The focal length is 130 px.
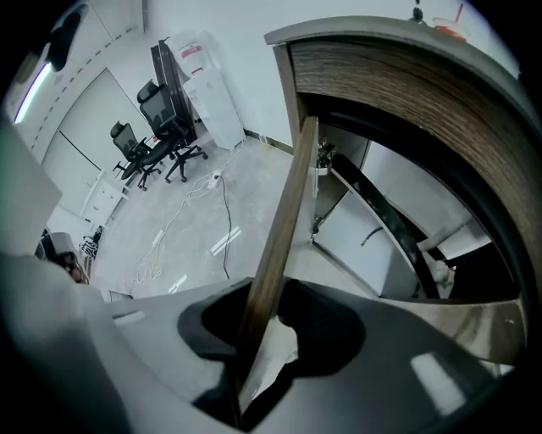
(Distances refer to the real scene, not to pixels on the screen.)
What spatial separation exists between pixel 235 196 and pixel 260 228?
353 mm

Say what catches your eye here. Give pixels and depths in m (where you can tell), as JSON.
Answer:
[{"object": "dark slanted bar", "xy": [385, 215], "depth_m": 0.235}, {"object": "pale pipe", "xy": [436, 269]}]

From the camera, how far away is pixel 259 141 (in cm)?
121.3

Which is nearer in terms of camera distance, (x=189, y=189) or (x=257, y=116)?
(x=257, y=116)

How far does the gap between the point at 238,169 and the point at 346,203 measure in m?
0.925

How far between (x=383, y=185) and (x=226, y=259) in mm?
1002

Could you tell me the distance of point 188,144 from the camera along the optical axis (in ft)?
5.588

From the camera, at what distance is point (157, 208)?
1133mm

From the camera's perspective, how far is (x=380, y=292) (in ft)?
1.117

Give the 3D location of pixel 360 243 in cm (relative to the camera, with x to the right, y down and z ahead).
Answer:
(33.6, 11.0, 43.4)

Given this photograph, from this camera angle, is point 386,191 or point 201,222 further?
point 201,222

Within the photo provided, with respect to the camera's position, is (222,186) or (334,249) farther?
(222,186)

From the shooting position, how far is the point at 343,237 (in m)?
0.460

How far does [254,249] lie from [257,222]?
0.569 ft

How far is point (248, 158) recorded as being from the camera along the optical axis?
1120mm

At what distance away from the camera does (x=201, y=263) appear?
0.739m

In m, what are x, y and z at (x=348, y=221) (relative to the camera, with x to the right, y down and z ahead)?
(0.308, 0.026, 0.481)

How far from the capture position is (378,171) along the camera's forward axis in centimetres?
53.2
